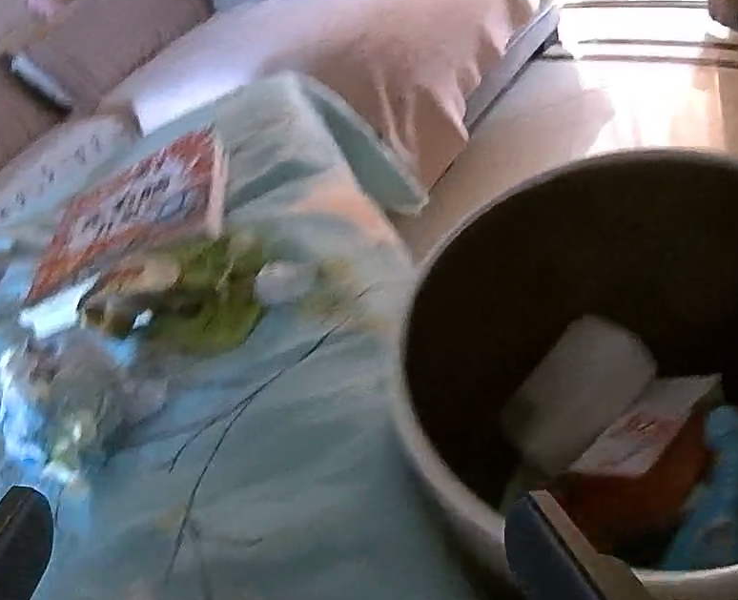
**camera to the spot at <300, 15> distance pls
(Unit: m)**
Around 1.320 m.

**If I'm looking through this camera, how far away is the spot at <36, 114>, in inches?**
Around 69.3 in.

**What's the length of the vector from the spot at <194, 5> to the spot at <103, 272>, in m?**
Around 2.056 m.

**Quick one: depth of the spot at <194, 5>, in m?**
Around 1.999 m.

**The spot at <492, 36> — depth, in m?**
Around 1.224 m.

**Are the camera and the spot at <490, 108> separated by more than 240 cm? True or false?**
False.

